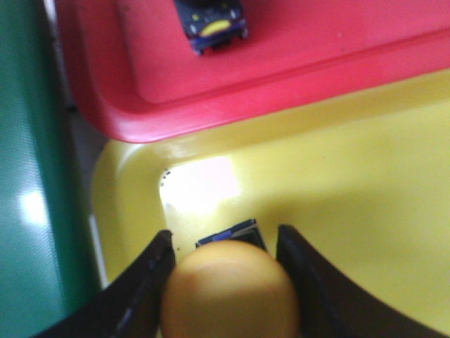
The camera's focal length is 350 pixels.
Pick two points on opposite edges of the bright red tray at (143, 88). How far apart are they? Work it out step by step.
Real size ≈ 16.0 cm
Edge pixels: (67, 71), (434, 71)
Apparent size = 434 - 67 = 367 px
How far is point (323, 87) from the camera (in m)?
0.155
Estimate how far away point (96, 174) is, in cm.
16.1
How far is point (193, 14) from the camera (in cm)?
15.2
